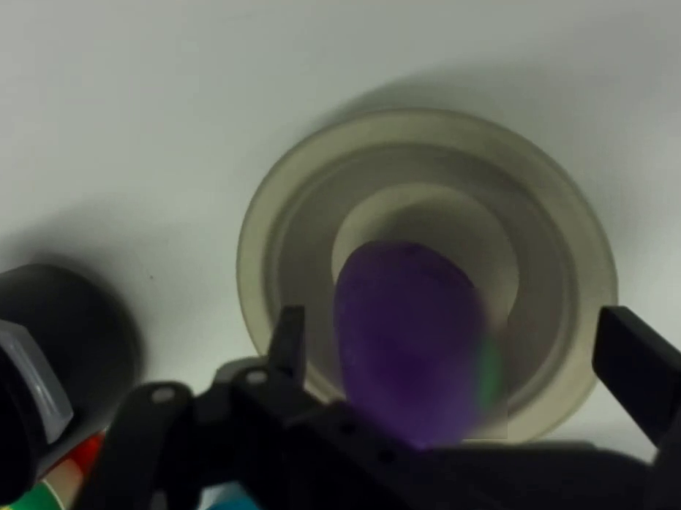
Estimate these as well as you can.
closer one? the spot at pixel (538, 99) / the spot at pixel (227, 263) Pretty sure it's the spot at pixel (538, 99).
Which of the spot at pixel (212, 85) and the spot at pixel (645, 90) is the camera farther from? The spot at pixel (212, 85) is the more distant one.
the camera and the spot at pixel (208, 283) less than 480 millimetres apart? Answer yes or no. Yes.
Depth check: is the spot at pixel (361, 17) in front of the spot at pixel (262, 387) from the camera's point of view? Answer yes or no. No.
In the actual world, the spot at pixel (208, 283) is how far from the spot at pixel (645, 90) in millimeters? Just about 225 millimetres.
